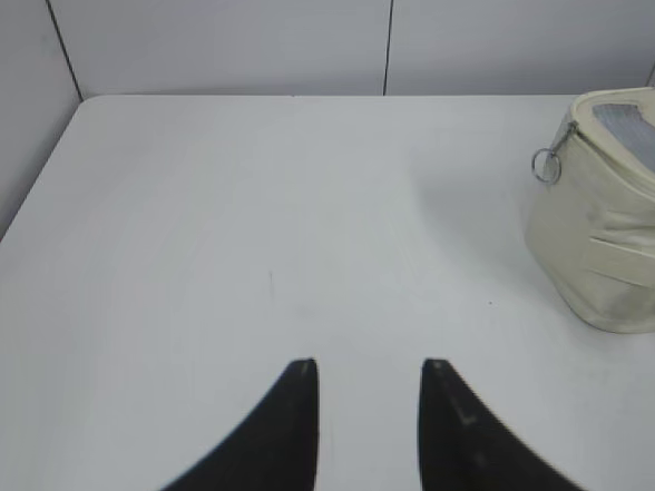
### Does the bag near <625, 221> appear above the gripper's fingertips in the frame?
yes

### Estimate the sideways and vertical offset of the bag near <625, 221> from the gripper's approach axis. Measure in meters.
right: 0.181; down: 0.044

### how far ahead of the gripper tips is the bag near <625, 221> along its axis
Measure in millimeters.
263

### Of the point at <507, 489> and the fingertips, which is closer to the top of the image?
the fingertips

